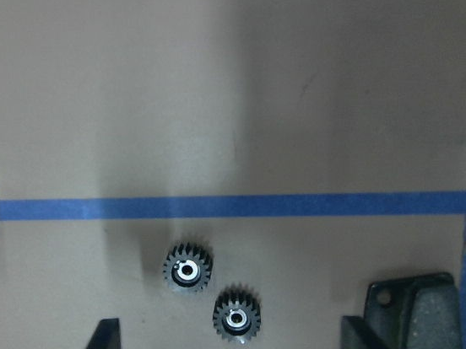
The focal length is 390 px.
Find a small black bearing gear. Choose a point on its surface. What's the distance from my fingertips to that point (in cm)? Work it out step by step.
Where the fingertips would meet: pixel (228, 328), depth: about 16.0 cm
Small black bearing gear: pixel (187, 269), depth: about 17.6 cm
Ahead = object depth - fingertip depth = 17.6 - 16.0 = 1.6 cm
Right of the fingertips: about -1.7 cm
Down from the fingertips: about -2.1 cm
Total distance = sqrt(ahead^2 + right^2 + down^2) = sqrt(1.6^2 + (-1.7)^2 + (-2.1)^2) = 3.1 cm
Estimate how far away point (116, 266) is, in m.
0.185
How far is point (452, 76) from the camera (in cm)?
15.4
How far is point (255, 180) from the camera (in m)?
0.170
